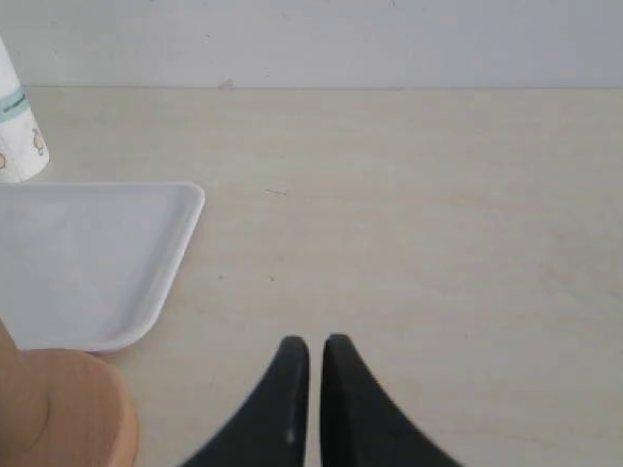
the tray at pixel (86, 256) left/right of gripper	left
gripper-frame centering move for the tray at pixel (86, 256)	left by 0.179 m; down by 0.090 m
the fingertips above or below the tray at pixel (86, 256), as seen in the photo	below
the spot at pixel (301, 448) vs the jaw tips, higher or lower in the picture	lower
